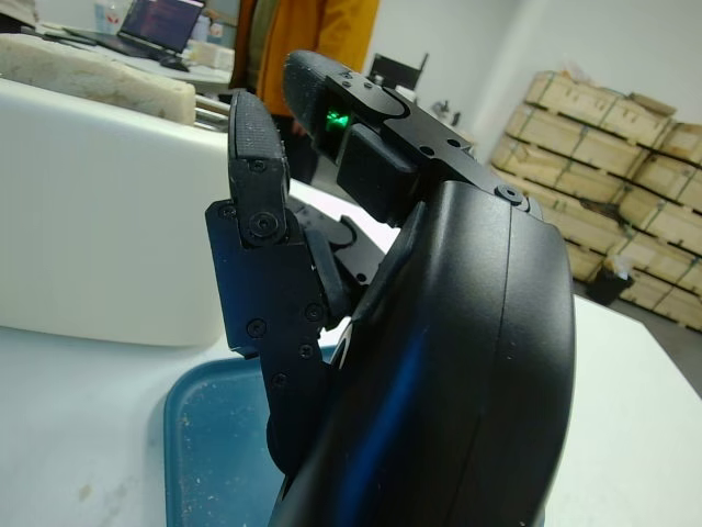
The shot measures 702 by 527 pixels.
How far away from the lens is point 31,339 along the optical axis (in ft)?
0.74

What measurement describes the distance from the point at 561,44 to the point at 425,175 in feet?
12.75

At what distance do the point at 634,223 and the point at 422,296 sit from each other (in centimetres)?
362.3

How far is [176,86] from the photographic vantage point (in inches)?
7.81

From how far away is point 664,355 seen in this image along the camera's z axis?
1.647 feet

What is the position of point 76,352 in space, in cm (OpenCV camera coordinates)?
(-18.5, 6.7, 22.9)

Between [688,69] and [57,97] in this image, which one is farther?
[688,69]

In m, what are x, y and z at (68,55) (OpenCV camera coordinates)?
(-0.153, -0.114, 0.181)

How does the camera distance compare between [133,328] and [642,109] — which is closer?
[133,328]

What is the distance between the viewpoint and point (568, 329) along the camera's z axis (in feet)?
0.20

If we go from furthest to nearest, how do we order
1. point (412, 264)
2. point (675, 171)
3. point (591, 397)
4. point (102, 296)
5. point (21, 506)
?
point (675, 171)
point (591, 397)
point (102, 296)
point (21, 506)
point (412, 264)

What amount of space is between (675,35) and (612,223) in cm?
163.9

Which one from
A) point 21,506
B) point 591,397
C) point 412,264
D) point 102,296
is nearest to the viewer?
point 412,264

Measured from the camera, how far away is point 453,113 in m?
3.46

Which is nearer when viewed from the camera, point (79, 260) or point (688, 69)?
point (79, 260)

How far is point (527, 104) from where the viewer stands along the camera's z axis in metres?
2.95

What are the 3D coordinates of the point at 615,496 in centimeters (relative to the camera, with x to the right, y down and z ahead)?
(23.2, 20.1, 26.6)

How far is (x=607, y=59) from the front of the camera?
9.129ft

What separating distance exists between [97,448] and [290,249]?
0.667ft

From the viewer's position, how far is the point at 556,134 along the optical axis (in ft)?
9.30

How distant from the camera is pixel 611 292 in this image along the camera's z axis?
2728mm

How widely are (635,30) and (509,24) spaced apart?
1.02m

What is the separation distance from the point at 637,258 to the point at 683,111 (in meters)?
1.29
